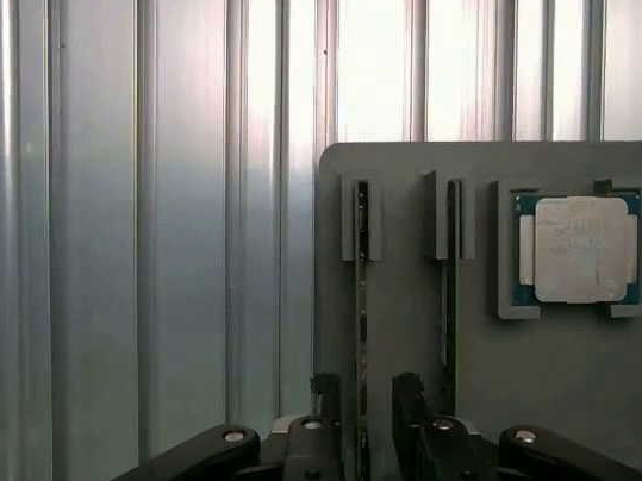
Estimate how far from the lens the ram at (x=362, y=298) is. Roughly is fine.

About 190 mm.

How far away does the grey holder at (x=553, y=382) sit from the point where this was shot? Roughly is fine.

199 mm or so.

What's the distance to the square silver-topped processor at (x=579, y=251) from the camera position? Roughly is fine.

About 185 mm.

Give the depth of the ribbed metal table at (x=137, y=191) relative to the camera. Roughly is fine.

Depth: 210 mm.

How far off is the point at (x=486, y=258) from whoever took this picture? Roughly is fine.

The depth is 197 mm.

What distance separates the point at (x=365, y=254) from the camera? Roughly is fine.

The camera is 184 mm from the point at (x=365, y=254).

